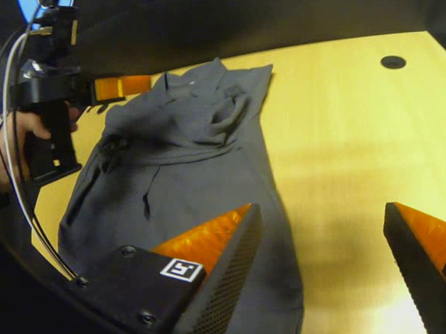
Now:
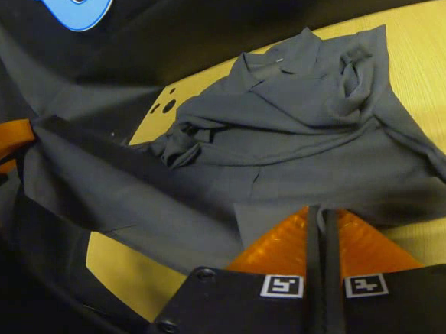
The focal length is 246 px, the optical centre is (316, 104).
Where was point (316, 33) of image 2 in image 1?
[225, 62]
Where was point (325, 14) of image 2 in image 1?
[236, 46]
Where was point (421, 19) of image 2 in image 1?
[311, 58]
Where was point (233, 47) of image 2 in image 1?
[159, 66]
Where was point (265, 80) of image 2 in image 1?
[176, 99]
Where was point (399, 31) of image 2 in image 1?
[288, 68]
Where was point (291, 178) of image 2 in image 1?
[176, 178]
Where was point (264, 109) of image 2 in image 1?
[167, 125]
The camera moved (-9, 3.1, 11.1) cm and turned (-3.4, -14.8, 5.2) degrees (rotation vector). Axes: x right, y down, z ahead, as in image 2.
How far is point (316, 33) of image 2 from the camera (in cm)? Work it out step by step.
Match in image 1: (225, 62)
Lens distortion: too large to triangulate
Depth by eye ≈ 52.8 cm
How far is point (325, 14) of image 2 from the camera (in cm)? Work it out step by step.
Match in image 1: (236, 46)
Lens distortion: too large to triangulate
Depth by eye ≈ 49.2 cm
